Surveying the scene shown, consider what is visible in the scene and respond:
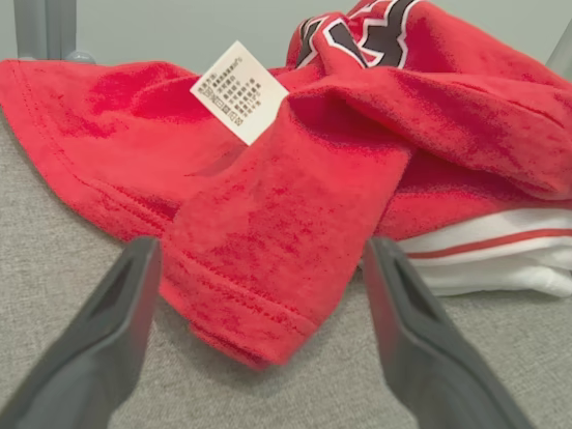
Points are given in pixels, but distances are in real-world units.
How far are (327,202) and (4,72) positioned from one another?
0.199 m

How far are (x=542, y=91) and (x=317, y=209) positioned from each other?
0.101 meters

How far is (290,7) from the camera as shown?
0.744 m

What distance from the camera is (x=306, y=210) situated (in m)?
0.167

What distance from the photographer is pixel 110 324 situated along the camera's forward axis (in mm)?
78

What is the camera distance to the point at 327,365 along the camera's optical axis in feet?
0.592

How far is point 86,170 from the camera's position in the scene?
0.211 metres

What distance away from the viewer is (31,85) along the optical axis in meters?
0.253

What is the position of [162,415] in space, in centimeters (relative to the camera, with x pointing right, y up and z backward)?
(-3.7, -6.1, -14.9)

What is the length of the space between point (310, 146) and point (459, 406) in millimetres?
116

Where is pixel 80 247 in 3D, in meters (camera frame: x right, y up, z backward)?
(-0.080, -0.013, -0.192)

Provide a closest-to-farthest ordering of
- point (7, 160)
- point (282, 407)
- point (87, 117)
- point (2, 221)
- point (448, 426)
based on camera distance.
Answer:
point (448, 426) → point (282, 407) → point (2, 221) → point (7, 160) → point (87, 117)

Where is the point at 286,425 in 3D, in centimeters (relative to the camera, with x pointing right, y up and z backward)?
(0.0, -6.7, -15.8)

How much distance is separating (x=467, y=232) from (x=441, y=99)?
0.174 ft

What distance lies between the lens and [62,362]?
0.071m

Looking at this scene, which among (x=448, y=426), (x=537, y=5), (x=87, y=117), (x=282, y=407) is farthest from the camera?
(x=537, y=5)

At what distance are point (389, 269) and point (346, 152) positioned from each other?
0.091 meters

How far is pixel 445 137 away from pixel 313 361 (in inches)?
3.71

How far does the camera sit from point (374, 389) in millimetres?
178

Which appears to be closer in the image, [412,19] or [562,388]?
[562,388]

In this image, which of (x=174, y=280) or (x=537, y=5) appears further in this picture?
(x=537, y=5)

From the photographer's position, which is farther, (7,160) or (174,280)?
(7,160)

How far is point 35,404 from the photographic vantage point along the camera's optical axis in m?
0.065
